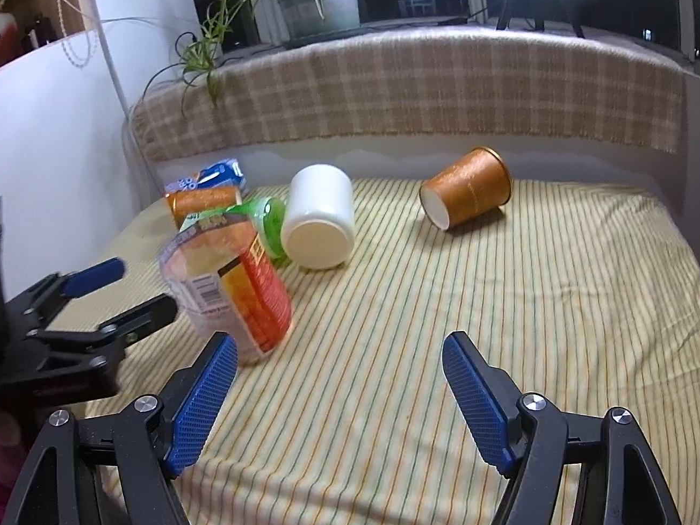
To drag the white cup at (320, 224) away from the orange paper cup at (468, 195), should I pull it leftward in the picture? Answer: Yes.
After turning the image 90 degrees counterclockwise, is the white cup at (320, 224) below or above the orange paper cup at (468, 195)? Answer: Below.
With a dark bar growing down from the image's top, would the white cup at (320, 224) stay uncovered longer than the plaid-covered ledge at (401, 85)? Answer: Yes.
